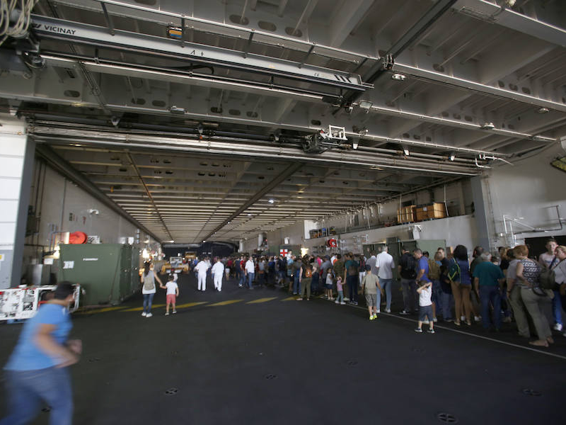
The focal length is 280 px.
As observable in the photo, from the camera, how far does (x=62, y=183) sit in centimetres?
1161

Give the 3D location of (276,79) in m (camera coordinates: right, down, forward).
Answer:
(-0.17, -3.26, 6.85)

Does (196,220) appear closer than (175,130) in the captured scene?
No

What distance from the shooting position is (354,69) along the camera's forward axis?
623cm

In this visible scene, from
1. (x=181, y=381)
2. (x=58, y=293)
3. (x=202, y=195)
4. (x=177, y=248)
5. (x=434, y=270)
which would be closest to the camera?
(x=58, y=293)

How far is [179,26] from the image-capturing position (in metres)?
4.76

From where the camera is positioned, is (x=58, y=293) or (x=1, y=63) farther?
(x=1, y=63)

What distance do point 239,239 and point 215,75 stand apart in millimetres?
39875

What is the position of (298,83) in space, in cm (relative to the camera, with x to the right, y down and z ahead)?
(37, -319, 690)

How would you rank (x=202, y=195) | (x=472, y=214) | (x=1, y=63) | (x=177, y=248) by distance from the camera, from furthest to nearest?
(x=177, y=248) → (x=202, y=195) → (x=472, y=214) → (x=1, y=63)

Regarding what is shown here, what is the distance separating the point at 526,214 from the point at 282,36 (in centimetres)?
1178

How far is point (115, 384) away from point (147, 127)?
6.78 m

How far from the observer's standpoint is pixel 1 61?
4923mm

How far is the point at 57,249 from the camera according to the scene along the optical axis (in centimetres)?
1076

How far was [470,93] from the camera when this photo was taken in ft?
23.0

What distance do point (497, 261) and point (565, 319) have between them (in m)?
2.17

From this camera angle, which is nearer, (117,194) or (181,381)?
(181,381)

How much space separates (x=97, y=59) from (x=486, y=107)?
34.4ft

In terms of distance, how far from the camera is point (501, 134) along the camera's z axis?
383 inches

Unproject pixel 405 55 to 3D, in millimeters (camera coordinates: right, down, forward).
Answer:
(2638, -3372, 6030)

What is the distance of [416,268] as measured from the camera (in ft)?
23.8

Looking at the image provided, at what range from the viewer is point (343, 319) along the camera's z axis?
7263mm

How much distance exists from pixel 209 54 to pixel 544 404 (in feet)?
22.8
